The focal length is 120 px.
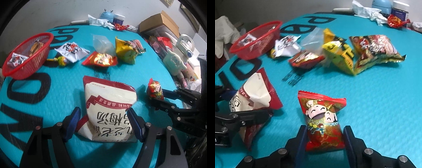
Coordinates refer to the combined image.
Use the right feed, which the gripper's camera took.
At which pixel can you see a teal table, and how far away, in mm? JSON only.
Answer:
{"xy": [386, 101], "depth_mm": 141}

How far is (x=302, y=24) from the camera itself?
424 millimetres

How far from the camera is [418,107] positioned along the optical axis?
11.9 centimetres

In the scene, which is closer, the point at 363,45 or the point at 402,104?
the point at 402,104

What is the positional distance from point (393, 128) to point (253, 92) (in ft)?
0.582

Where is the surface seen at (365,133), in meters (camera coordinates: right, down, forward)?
(0.053, 0.055, 0.119)

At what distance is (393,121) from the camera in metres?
0.119

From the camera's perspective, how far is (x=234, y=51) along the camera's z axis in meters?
0.244

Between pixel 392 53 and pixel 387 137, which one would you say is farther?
pixel 392 53

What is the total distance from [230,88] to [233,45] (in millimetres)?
162

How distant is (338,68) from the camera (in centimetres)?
20.5

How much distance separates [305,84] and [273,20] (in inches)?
38.62

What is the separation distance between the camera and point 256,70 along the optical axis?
25.5cm

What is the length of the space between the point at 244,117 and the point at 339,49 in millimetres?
152

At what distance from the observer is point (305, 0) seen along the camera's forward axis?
0.589 meters

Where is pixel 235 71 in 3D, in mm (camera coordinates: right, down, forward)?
(-244, -45, 284)

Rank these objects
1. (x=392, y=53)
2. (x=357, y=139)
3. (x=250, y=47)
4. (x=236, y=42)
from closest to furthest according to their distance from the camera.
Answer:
(x=357, y=139) → (x=392, y=53) → (x=250, y=47) → (x=236, y=42)

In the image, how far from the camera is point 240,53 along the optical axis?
0.251 metres
